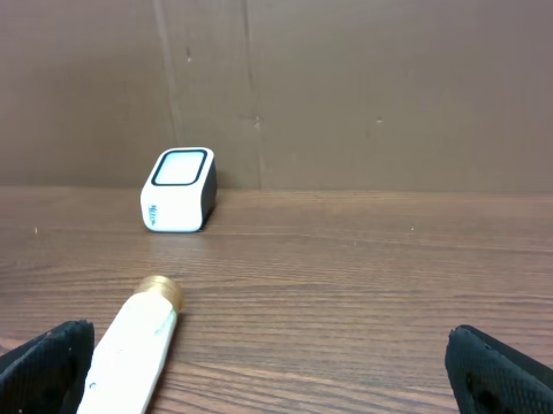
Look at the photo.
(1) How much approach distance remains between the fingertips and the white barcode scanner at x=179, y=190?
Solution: I'd say 41.2 centimeters.
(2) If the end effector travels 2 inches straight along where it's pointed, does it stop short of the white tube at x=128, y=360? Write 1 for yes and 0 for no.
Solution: 1
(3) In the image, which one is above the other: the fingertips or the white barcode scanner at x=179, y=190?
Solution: In the image, the white barcode scanner at x=179, y=190 is above the fingertips.
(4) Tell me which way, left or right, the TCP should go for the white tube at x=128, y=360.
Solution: My answer: left.
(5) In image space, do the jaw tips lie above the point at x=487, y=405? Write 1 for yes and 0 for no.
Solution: 1.
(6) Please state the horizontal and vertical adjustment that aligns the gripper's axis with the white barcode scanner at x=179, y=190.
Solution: The alignment correction needed for the white barcode scanner at x=179, y=190 in gripper coordinates is 13.0 centimeters left and 12.7 centimeters down.
